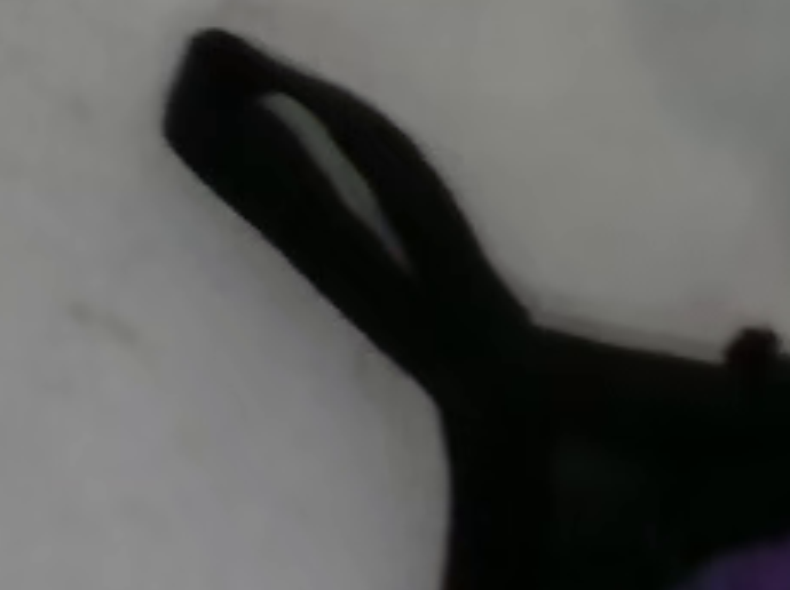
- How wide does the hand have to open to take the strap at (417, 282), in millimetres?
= 19
